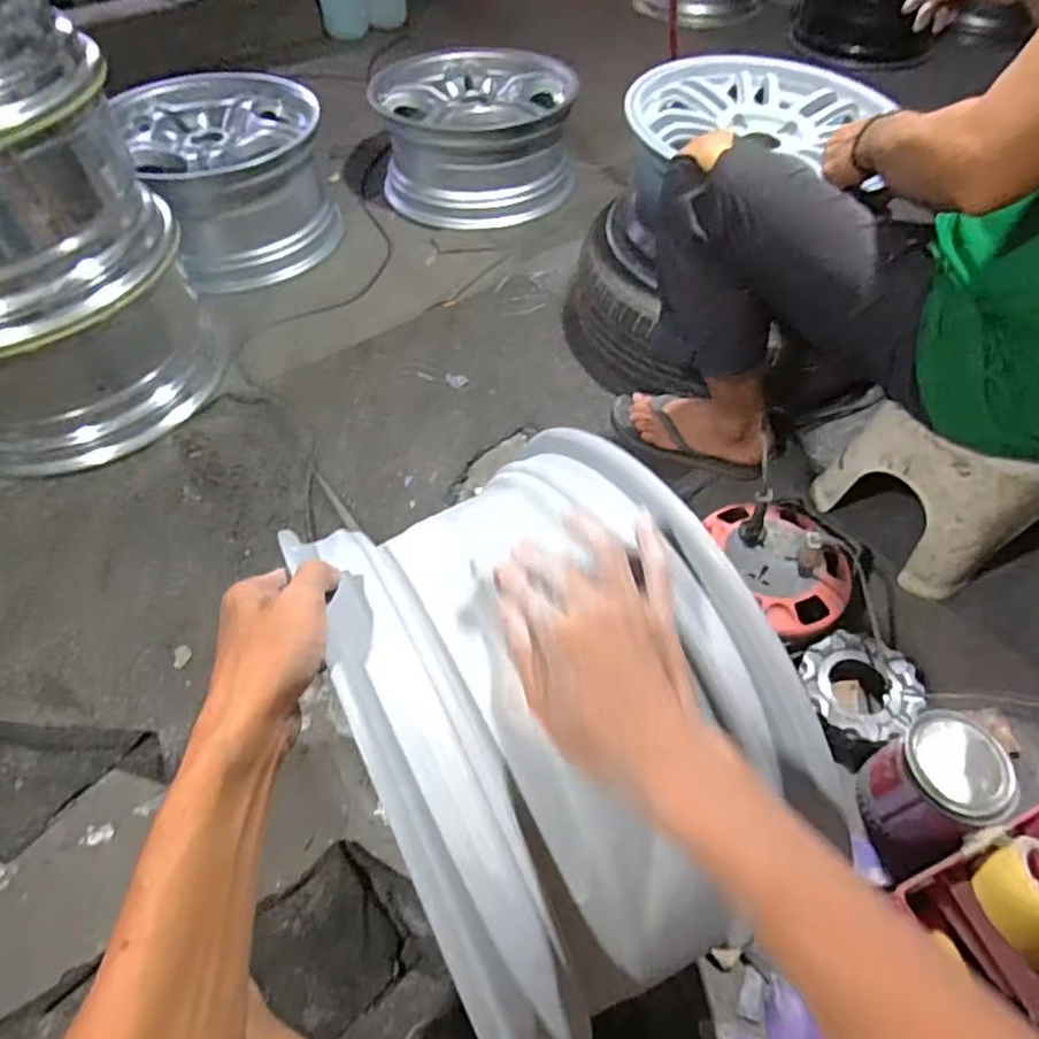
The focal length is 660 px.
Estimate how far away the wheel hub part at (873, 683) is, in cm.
79.1
